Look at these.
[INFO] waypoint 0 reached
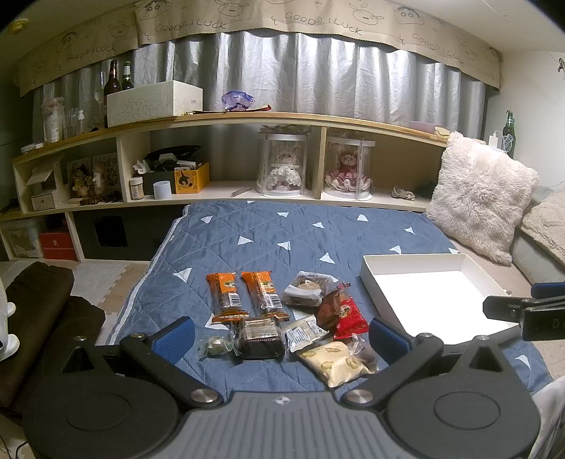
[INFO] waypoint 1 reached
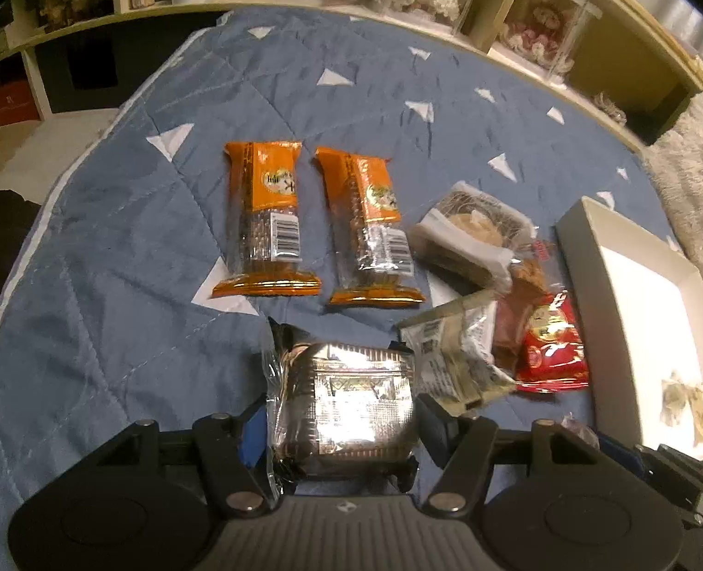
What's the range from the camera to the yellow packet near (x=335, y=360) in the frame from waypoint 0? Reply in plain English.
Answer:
Estimated at 33.9 cm.
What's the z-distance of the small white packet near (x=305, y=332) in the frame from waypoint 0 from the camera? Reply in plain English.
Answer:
38.2 cm or so.
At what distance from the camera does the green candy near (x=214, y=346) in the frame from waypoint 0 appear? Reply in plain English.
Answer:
The depth is 34.5 cm.
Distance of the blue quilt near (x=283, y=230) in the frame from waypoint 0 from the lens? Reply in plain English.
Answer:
68.1 cm, roughly.
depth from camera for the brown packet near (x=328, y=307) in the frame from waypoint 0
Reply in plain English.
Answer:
42.5 cm or so.
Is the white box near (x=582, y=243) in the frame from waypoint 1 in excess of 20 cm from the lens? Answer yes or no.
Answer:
Yes.
